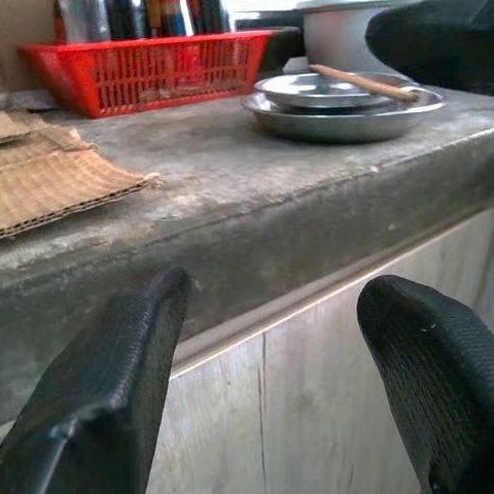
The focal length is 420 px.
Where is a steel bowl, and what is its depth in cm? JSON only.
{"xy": [383, 122], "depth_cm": 33.9}
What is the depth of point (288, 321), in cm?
30.8
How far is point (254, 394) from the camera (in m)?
0.319
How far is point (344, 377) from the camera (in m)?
0.394
